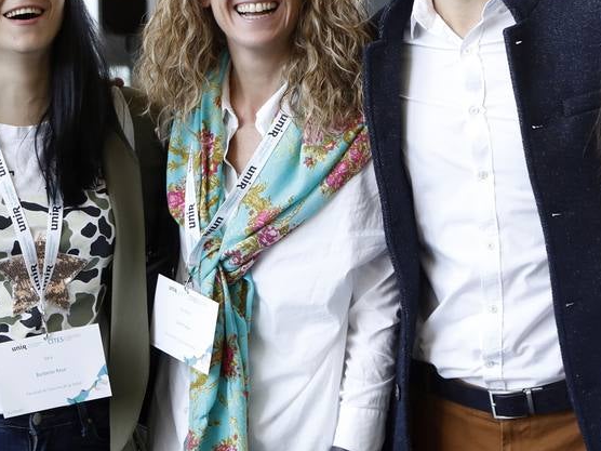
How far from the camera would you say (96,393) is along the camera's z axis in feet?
6.97

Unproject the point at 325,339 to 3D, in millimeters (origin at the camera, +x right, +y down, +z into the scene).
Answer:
(36, 164, 2121)

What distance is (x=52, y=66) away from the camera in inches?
87.6

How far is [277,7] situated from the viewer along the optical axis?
2.14 metres

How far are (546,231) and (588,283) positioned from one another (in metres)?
0.09

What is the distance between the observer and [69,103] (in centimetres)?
219

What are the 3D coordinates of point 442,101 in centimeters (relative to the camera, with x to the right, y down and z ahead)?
(21, -18, 218)

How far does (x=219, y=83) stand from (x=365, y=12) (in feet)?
0.84

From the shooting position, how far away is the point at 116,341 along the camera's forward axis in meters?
2.16

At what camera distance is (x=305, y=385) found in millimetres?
2127

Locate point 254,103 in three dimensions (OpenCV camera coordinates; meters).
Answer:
(-0.07, -0.18, 2.22)

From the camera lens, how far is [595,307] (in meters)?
2.08

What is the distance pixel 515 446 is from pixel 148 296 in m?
0.58

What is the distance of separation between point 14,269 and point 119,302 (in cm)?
16

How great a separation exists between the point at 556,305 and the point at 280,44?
561mm

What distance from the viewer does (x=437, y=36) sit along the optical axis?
87.6 inches

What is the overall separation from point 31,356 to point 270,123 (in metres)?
0.49

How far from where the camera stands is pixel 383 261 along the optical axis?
2.17 m
